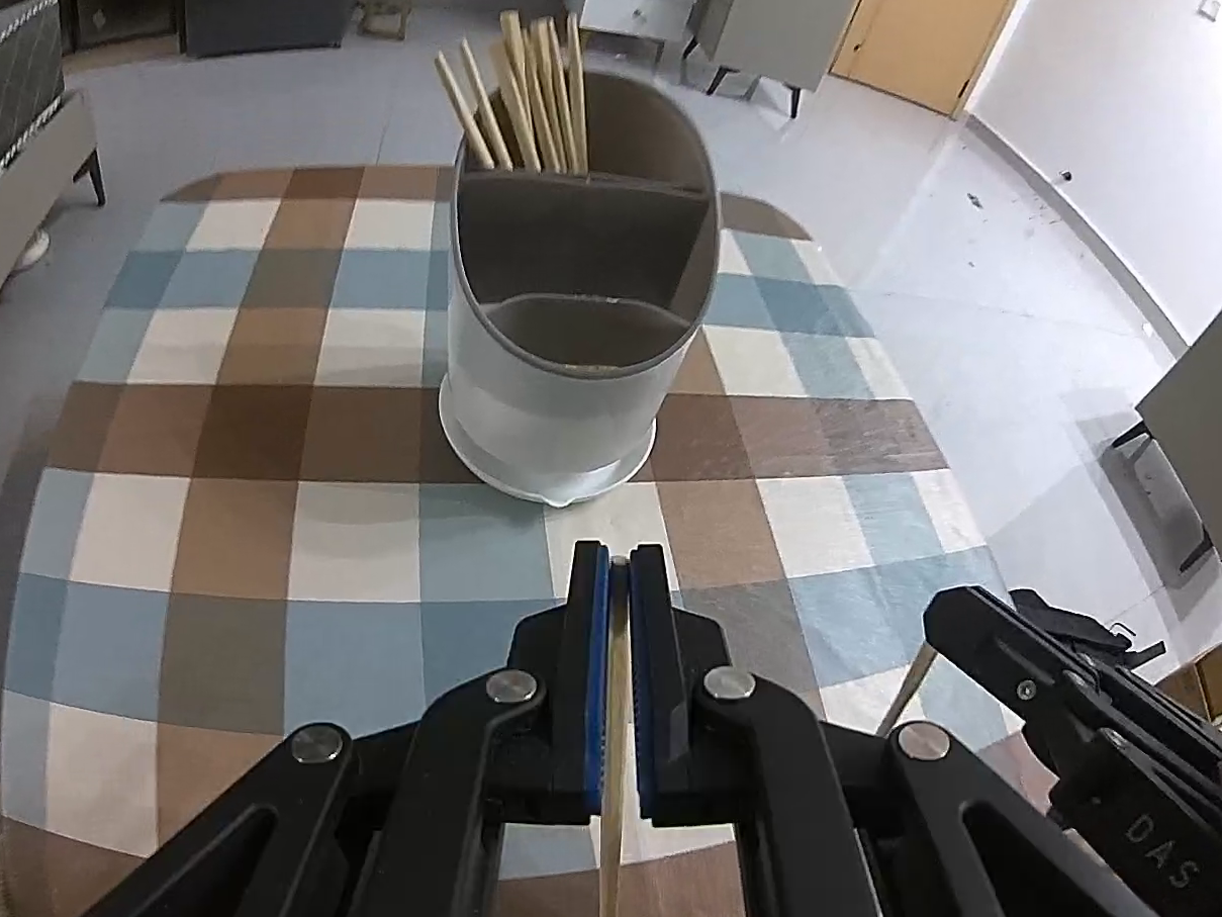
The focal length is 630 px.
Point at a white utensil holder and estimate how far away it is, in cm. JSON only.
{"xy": [561, 380], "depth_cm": 23.3}
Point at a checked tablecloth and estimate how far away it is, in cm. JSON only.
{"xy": [230, 511], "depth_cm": 26.3}
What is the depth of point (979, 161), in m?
2.233
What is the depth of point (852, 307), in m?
0.496
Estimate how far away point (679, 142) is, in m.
0.256
